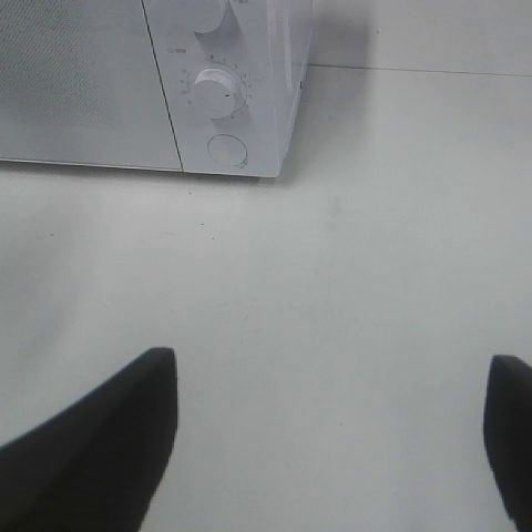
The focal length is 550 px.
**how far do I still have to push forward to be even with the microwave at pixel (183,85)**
14.5 in.

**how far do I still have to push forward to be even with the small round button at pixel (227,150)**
15.5 in.

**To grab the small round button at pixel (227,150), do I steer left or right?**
Left.

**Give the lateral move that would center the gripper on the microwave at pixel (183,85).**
4.6 in left.

